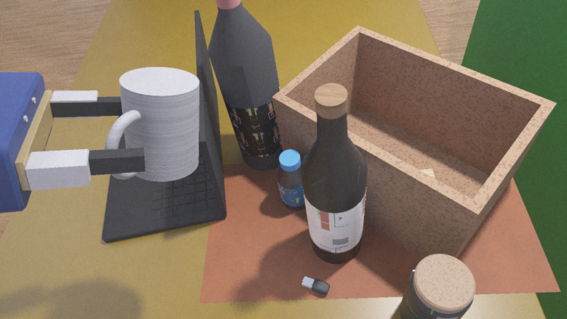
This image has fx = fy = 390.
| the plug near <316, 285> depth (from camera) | 54.3 centimeters. |
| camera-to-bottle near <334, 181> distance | 41.6 centimeters. |
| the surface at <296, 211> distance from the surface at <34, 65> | 246.2 centimeters. |
